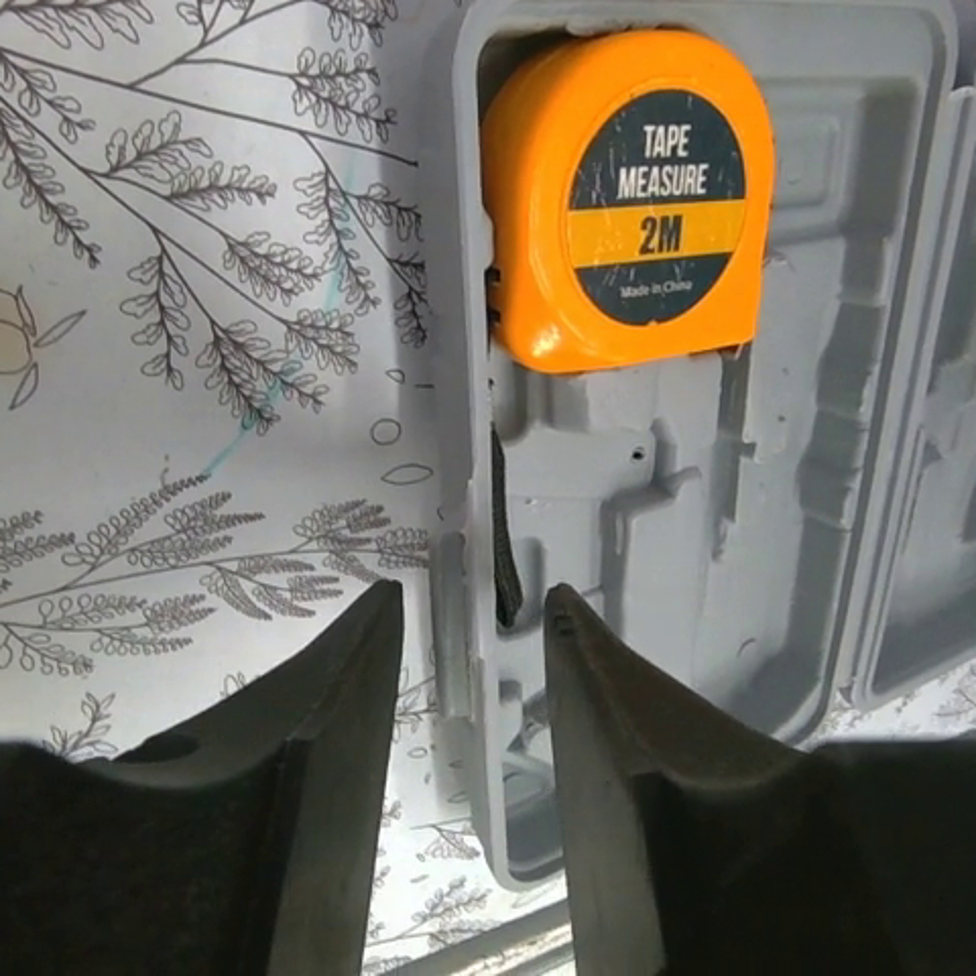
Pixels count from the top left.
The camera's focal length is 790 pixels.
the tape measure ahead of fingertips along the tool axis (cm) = 4.9
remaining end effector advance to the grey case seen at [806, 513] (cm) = 6.0
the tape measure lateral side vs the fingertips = right
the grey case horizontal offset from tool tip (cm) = 9.5 right
